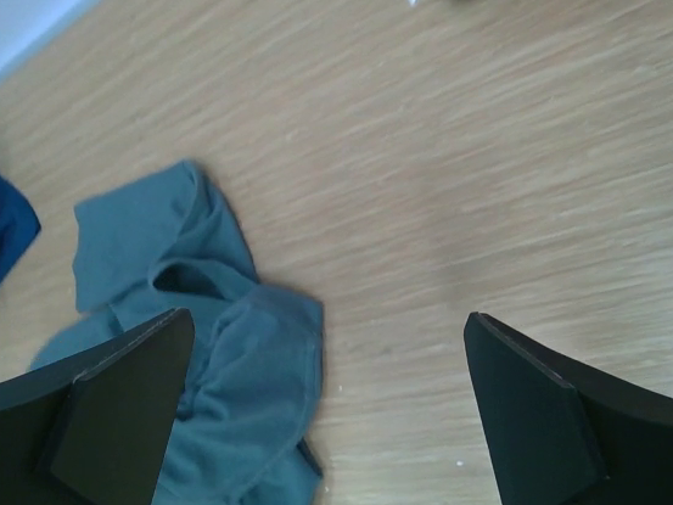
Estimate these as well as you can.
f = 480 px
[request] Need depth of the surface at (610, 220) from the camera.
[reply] Around 11.4 in
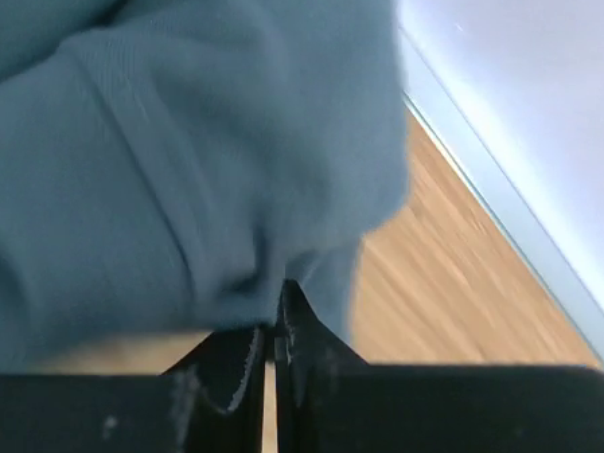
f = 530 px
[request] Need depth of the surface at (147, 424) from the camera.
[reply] Around 1.3 in
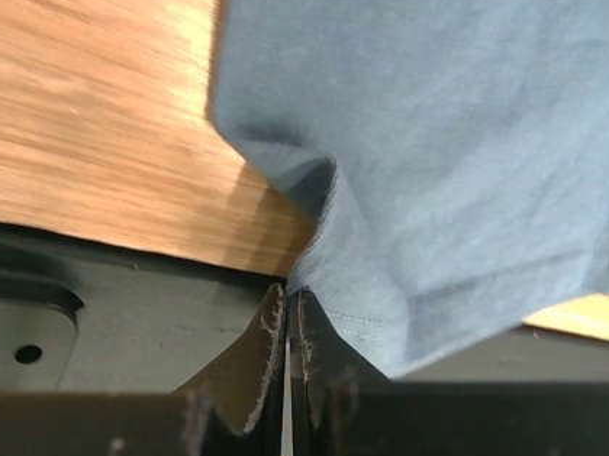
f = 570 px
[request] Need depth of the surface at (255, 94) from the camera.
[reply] Around 5.3 in
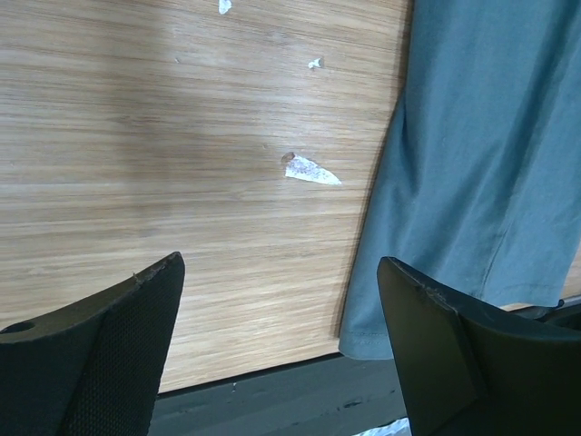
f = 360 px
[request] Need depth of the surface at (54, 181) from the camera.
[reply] Around 5.7 in
